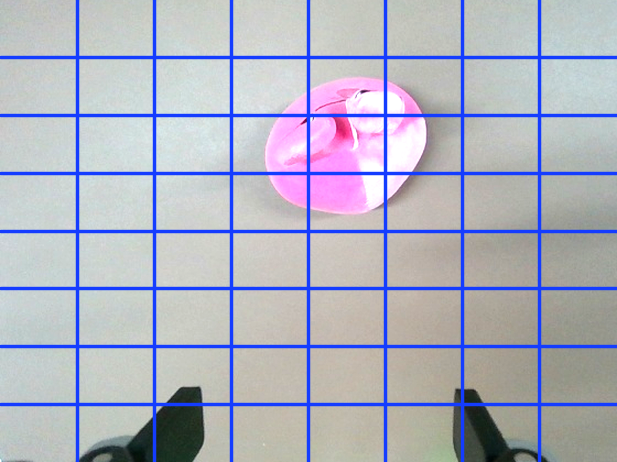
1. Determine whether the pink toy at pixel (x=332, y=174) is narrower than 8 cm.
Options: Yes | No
No
